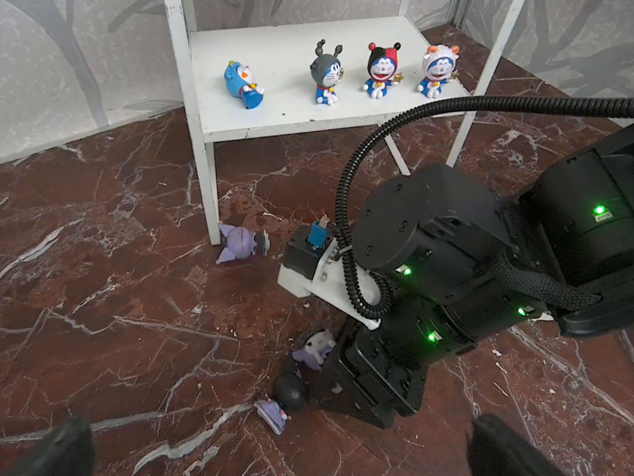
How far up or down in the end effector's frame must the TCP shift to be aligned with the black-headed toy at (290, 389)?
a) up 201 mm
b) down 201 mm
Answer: b
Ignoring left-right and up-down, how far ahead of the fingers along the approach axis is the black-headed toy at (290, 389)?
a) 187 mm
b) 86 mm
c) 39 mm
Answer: a
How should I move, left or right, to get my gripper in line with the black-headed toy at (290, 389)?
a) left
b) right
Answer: b
